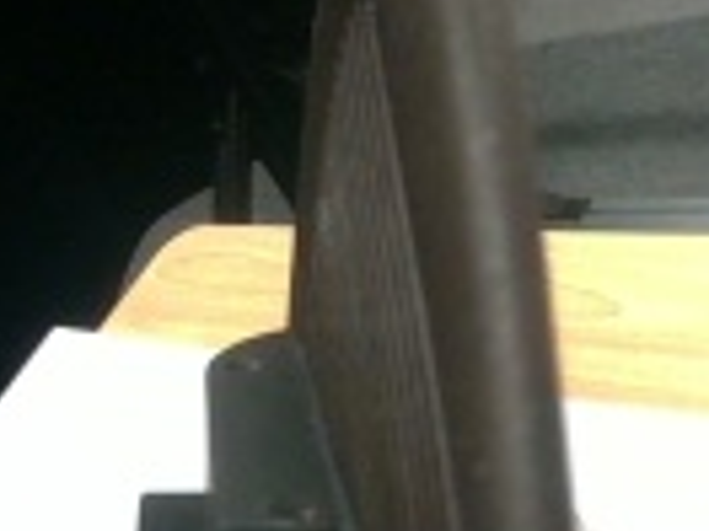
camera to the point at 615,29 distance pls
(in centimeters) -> 180.5 centimeters
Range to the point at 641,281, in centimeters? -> 46.1 centimeters
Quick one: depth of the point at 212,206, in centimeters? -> 159.8 centimeters
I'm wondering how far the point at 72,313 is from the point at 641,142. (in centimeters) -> 77.1 centimeters
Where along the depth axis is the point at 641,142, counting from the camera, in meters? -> 1.593 meters
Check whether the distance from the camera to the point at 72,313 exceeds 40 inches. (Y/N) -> Y
